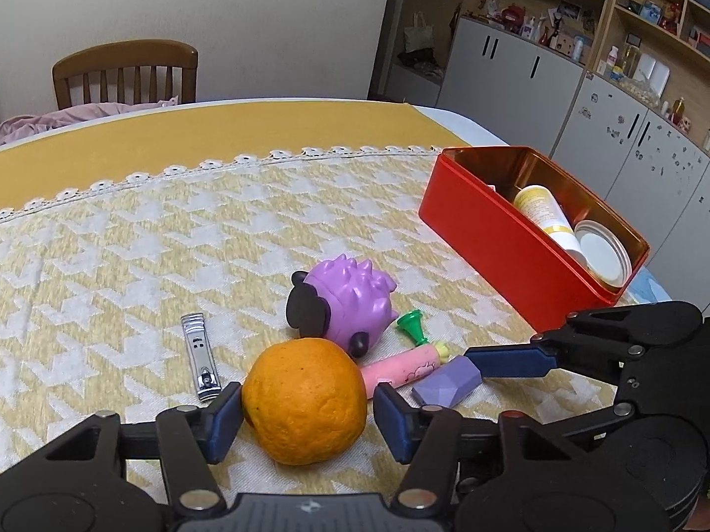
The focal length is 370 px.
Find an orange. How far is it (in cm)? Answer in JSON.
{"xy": [305, 400], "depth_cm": 12.9}
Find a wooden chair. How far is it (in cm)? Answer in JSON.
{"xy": [126, 57], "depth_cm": 75.0}
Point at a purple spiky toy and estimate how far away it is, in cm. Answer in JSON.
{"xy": [348, 303], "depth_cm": 17.8}
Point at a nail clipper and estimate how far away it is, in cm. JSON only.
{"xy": [201, 358], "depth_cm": 18.7}
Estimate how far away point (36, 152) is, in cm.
33.1
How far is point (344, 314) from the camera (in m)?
0.178
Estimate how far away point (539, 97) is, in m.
1.591
